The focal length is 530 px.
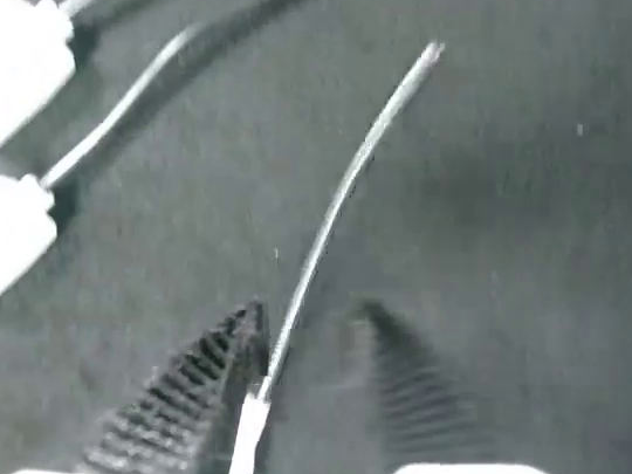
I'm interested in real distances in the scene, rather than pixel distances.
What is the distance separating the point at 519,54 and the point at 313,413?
14.1cm

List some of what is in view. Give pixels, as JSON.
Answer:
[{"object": "thin cable", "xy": [344, 197]}]

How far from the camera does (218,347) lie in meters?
0.108

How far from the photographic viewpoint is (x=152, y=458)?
0.267 feet

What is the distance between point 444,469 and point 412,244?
0.113 metres

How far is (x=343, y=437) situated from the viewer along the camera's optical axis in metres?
0.189

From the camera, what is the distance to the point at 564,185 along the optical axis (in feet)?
0.590

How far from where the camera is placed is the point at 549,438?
184mm

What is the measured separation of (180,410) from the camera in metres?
0.091

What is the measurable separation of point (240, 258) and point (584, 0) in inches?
5.61

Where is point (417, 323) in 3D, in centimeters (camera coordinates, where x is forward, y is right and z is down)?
(18.5, 3.5, 3.0)

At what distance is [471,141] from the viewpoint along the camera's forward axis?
181 millimetres

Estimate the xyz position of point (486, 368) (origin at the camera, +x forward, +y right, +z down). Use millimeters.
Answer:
(184, 59, 45)

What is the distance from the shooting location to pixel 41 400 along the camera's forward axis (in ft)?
0.642

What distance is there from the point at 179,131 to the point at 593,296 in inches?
6.00
